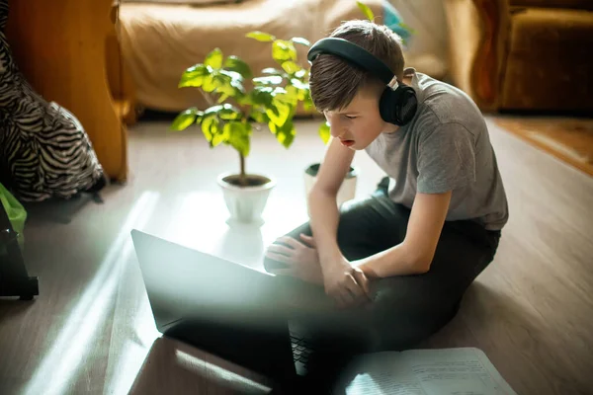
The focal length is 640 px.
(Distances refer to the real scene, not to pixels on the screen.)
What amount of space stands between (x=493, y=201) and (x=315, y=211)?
0.38 m

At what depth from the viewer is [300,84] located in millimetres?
1633

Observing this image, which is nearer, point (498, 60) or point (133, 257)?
point (133, 257)

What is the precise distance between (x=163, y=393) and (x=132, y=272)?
1.57ft

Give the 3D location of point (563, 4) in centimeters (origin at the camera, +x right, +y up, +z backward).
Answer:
(133, 96, -318)

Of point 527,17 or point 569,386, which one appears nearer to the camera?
point 569,386

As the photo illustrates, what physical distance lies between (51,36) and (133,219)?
1.95 feet

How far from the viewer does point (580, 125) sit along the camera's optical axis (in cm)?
292

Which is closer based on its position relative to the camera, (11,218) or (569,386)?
(569,386)

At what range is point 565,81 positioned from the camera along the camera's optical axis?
3.03 meters

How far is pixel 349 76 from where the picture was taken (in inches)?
42.1

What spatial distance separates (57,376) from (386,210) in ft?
2.55

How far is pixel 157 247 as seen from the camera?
117 cm

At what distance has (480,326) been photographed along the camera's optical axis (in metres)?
1.41

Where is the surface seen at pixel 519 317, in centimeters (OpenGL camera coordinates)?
(51, -27, -145)

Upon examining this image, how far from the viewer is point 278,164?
237 centimetres

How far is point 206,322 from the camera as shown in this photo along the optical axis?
1.24 m

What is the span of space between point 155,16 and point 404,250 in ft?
6.37

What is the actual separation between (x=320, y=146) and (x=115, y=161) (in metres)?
0.87

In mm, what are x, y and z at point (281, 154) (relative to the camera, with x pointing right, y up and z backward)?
(-59, 167, -2479)

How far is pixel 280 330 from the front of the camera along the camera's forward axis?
1.17 metres

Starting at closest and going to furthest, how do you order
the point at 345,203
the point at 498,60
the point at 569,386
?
the point at 569,386
the point at 345,203
the point at 498,60

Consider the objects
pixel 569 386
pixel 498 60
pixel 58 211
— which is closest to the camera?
pixel 569 386
